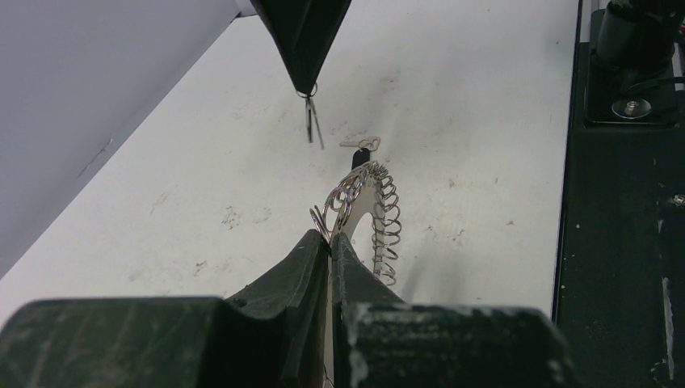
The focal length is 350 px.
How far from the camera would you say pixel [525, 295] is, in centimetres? 27.6 cm.
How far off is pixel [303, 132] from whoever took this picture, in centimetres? 49.2 cm.
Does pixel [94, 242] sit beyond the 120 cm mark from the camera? No.
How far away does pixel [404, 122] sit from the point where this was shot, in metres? 0.437 m.
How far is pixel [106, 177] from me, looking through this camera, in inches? 23.6 in.
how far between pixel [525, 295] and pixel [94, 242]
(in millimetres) 550 mm.
